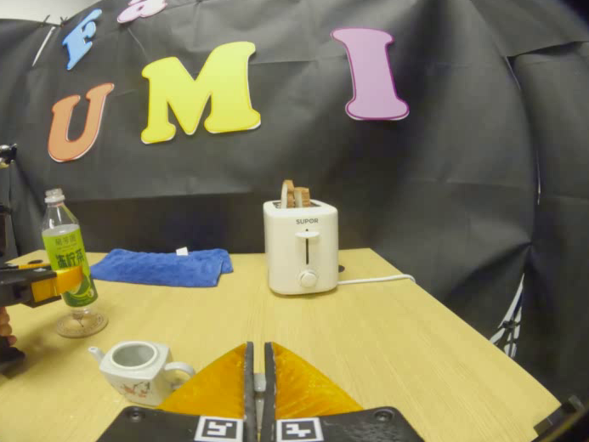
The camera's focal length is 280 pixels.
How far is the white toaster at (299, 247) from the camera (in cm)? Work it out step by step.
Actual span: about 12.6 cm
Opposite edges: (265, 248), (337, 246)
Span in the image = sqrt((337 - 265)^2 + (248 - 246)^2) = 72 px
Depth = focal length * actual span / span in the image = 280 * 12.6 / 72 = 49.0 cm
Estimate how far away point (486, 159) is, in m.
0.51
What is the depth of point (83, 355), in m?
0.29
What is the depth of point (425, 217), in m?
0.62
